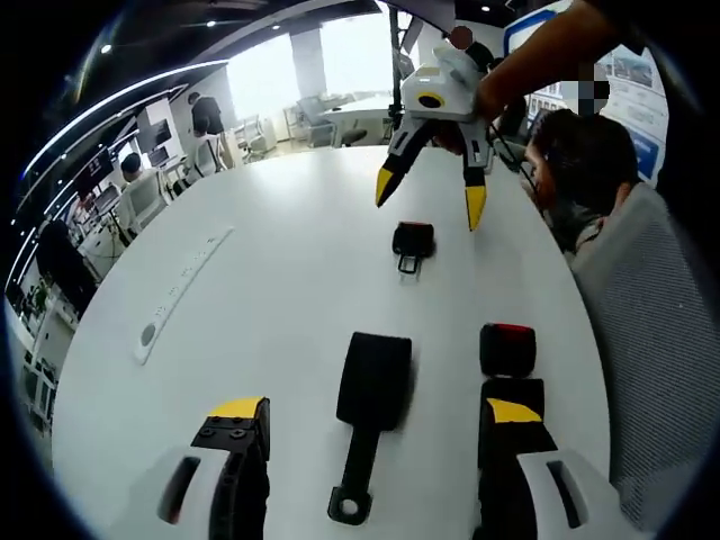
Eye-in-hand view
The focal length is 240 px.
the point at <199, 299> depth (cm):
26.9
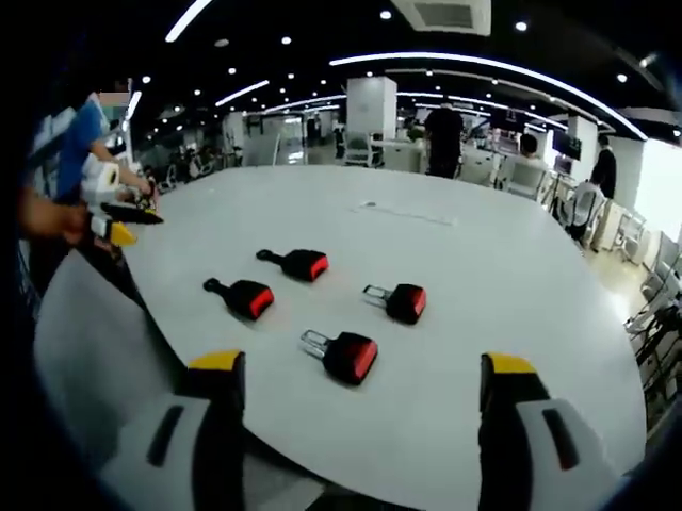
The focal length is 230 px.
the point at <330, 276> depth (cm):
37.8
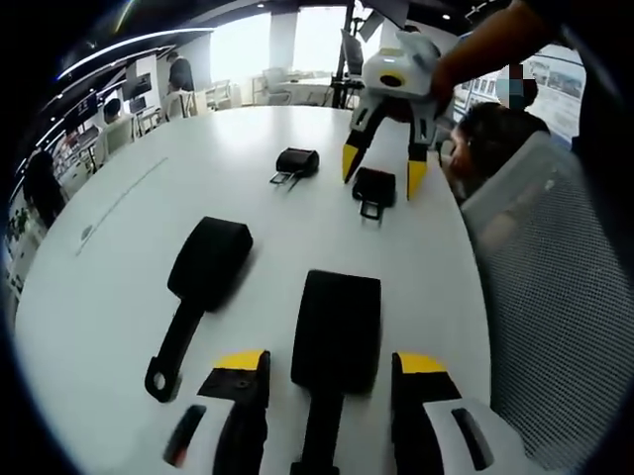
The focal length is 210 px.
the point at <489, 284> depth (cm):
18.6
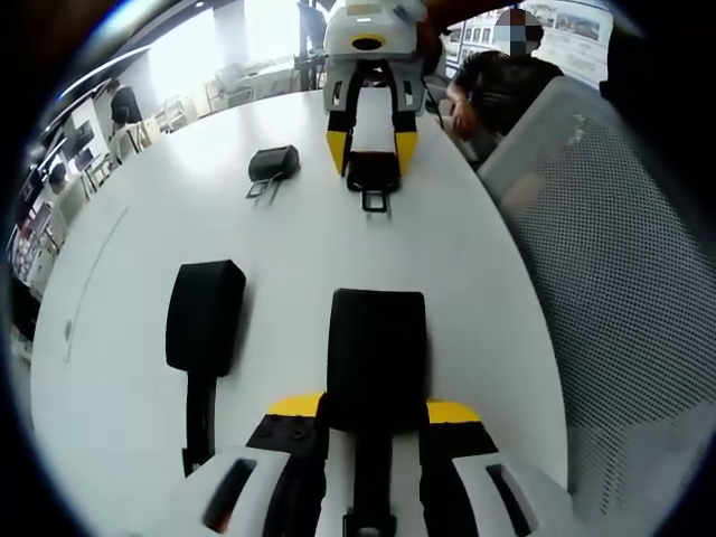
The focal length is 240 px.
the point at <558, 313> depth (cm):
16.2
